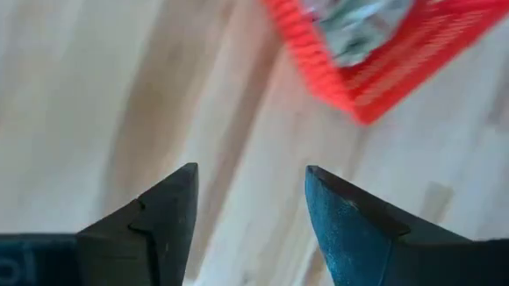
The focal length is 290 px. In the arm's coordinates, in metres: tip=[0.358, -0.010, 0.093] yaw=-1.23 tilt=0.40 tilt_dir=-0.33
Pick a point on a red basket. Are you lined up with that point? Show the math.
Red basket: at (461, 4)
Where the gripper would land: (211, 152)
Gap right in the picture ≈ 0.187 m
Gap up in the picture ≈ 0.110 m
Picture right, in the arm's axes = (cos(yaw), sin(yaw)) = (cos(-1.23), sin(-1.23)) = (0.334, -0.942)
Picture up, in the arm's axes = (-sin(yaw), cos(yaw)) = (0.942, 0.334)
Move = gap right * picture right + gap up * picture up = 0.187 * (0.334, -0.942) + 0.110 * (0.942, 0.334) = (0.166, -0.139) m
Goal = tip + move = (0.358, -0.010) + (0.166, -0.139) = (0.524, -0.149) m
Length of the move = sqrt(0.166^2 + (-0.139)^2) = 0.217 m
Lined up (within 0.02 m)? 0.217 >= 0.02, so no
